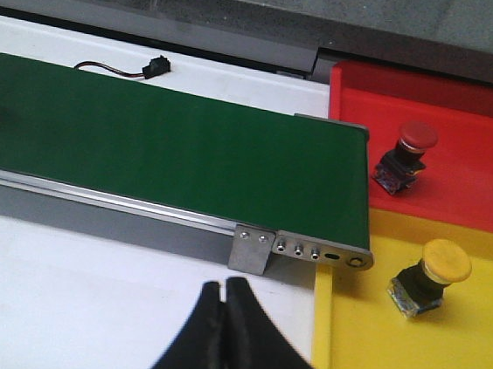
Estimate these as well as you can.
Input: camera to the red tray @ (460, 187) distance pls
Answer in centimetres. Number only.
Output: 48.9
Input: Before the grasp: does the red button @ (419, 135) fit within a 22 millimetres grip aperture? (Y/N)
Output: N
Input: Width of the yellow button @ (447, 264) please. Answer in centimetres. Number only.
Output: 3.5
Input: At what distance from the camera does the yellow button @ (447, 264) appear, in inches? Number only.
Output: 13.3
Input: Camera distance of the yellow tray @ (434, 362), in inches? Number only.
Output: 14.1
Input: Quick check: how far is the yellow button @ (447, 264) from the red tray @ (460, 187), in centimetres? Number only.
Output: 18.8
